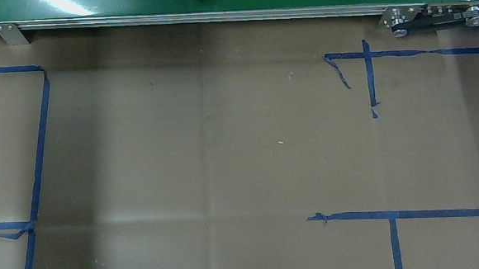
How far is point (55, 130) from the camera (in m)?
0.852
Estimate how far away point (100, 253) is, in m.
0.776
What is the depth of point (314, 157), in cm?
81.3
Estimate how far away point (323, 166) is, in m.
0.807
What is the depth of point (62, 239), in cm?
78.5
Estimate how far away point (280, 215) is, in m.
0.786
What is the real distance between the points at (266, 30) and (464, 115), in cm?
31.2
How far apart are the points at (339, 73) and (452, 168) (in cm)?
20.2
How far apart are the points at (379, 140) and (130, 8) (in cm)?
40.7
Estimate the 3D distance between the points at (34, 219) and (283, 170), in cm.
35.3
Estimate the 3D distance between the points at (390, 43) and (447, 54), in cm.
8.5
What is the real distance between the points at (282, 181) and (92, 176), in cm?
26.9
